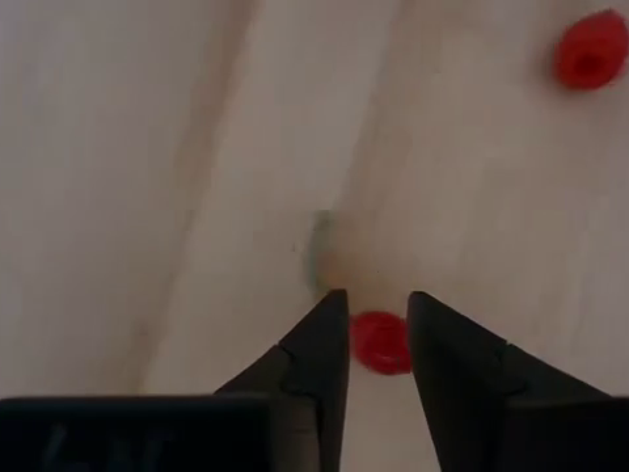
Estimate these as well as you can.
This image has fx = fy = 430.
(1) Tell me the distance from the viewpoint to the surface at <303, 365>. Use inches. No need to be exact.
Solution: ~3 inches
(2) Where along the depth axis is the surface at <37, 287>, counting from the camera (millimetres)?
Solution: ~149 millimetres
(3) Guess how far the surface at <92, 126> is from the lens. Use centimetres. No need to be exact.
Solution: ~15 centimetres
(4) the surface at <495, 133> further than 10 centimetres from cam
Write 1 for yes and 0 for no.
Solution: 1
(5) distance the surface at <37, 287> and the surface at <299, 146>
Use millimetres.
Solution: ~102 millimetres
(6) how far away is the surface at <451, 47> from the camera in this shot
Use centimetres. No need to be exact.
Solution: ~15 centimetres
